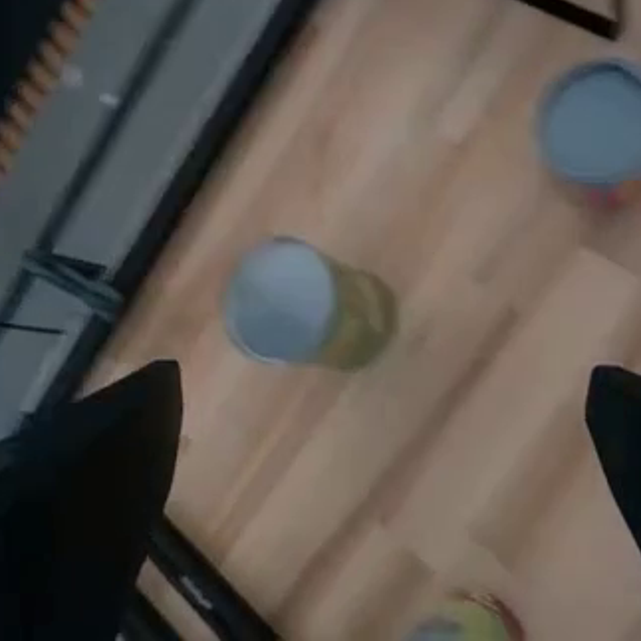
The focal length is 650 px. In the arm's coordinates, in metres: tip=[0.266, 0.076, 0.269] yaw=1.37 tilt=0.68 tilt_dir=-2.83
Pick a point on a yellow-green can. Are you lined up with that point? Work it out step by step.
Yellow-green can: at (296, 306)
Going straight down, the gripper lands at: (546, 429)
Gap right in the image ~ -0.109 m
Gap up in the image ~ 0.061 m
Image right, in the arm's axes = (cos(yaw), sin(yaw)) = (cos(1.37), sin(1.37)) = (0.199, 0.980)
Image up, in the arm's axes = (-sin(yaw), cos(yaw)) = (-0.980, 0.199)
Move = gap right * image right + gap up * image up = -0.109 * (0.199, 0.980) + 0.061 * (-0.980, 0.199) = (-0.081, -0.095) m
New position = tip + move = (0.266, 0.076) + (-0.081, -0.095) = (0.185, -0.019) m
Length of the move = sqrt((-0.081)**2 + (-0.095)**2) = 0.125 m
Lined up (within 0.02 m)? 0.125 >= 0.02, so no
